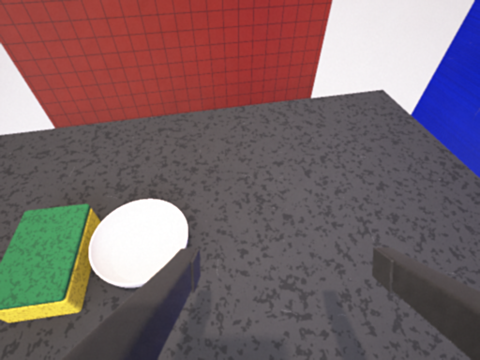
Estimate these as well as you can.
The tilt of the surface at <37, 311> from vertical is 1°.
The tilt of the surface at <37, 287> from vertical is 90°.
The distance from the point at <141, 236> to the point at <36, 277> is 8.8 cm.
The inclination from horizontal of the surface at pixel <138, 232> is 0°.
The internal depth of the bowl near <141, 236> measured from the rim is 2.2 cm.
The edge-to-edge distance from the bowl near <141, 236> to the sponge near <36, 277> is 0.7 cm.
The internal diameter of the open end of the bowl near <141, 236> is 8.6 cm.
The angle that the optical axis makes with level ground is 48°.
